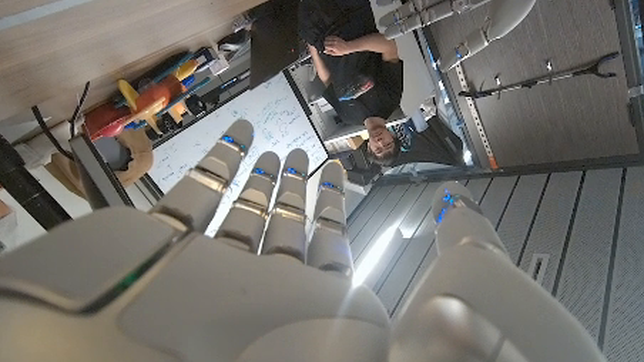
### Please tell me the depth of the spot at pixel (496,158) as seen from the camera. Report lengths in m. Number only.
2.14

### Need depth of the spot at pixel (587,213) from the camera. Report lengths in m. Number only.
1.62

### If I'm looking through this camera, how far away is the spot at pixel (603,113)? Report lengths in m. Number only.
1.63

